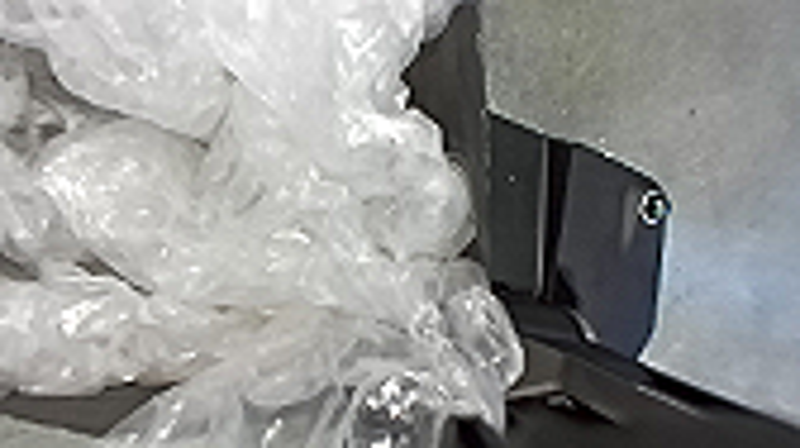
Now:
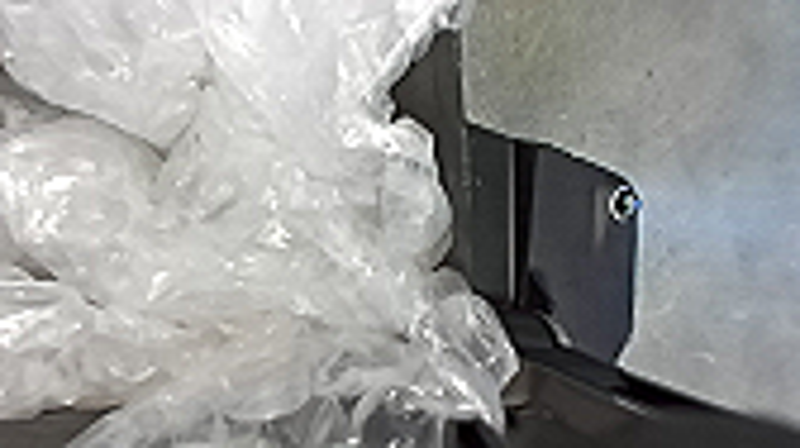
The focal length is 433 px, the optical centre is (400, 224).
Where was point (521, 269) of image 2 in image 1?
[549, 265]
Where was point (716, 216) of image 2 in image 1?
[737, 265]
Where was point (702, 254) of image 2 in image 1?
[717, 300]
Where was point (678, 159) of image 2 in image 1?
[708, 201]
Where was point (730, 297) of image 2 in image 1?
[739, 348]
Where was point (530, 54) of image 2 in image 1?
[581, 74]
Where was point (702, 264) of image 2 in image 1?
[716, 309]
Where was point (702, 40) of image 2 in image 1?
[749, 89]
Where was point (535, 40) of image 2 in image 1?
[587, 62]
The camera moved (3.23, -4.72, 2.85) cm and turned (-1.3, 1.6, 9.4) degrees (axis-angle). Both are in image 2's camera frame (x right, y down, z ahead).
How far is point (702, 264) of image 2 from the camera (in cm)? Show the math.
Same point in image 1: (716, 309)
Lens distortion: small
With the camera's turn undone = (716, 309) rotated by (1.3, -1.6, -9.4) degrees = (706, 247)
Parallax in y = 247 - 264 = -17 px
Pixels from centre = 247 - 224 = 23 px
Depth = (focal length × move down - pixels from centre × move ahead) / parallax = (433 × (-4.72) - 23 × 2.85) / (-17) = (-2043.76 - 65.55) / (-17) = -2109.31 / (-17) = 124.1 cm
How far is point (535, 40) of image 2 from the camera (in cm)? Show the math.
Same point in image 1: (587, 62)
Lens distortion: small
With the camera's turn undone = (587, 62) rotated by (1.3, -1.6, -9.4) degrees = (545, 25)
Parallax in y = 25 - 40 = -15 px
Pixels from centre = 25 - 224 = -199 px
Depth = (focal length × move down - pixels from centre × move ahead) / parallax = (433 × (-4.72) - (-199) × 2.85) / (-15) = (-2043.76 - (-567.15)) / (-15) = -1476.61 / (-15) = 98.4 cm
